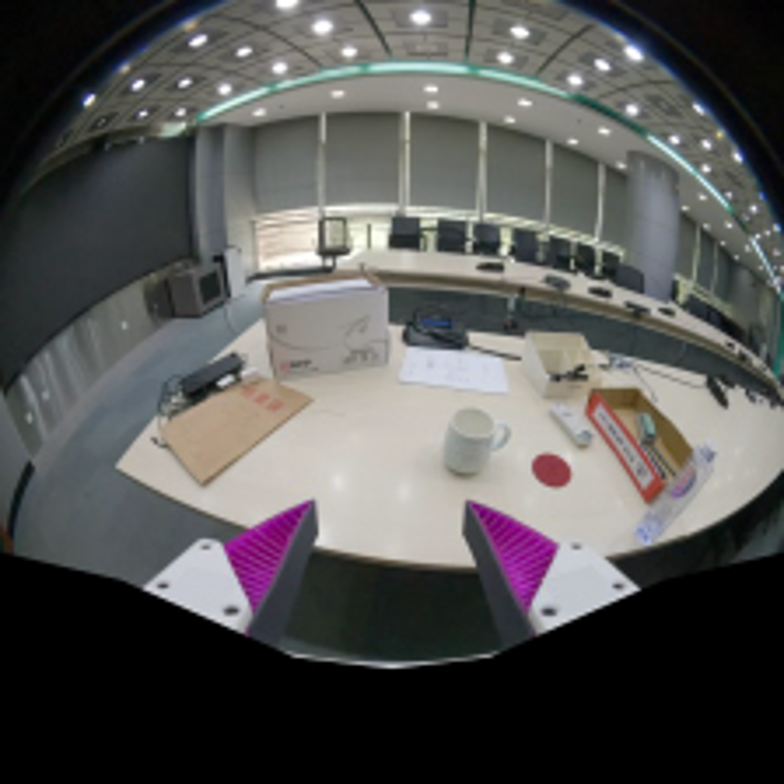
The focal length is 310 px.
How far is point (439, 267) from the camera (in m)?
2.059
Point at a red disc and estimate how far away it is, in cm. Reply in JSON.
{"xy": [554, 467], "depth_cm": 54.8}
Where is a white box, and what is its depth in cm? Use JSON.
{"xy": [327, 327], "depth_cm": 74.1}
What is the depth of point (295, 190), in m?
4.232
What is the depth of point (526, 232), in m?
4.100
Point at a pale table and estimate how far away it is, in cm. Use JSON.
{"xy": [351, 449], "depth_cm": 59.4}
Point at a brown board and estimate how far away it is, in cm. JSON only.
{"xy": [232, 425], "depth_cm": 62.8}
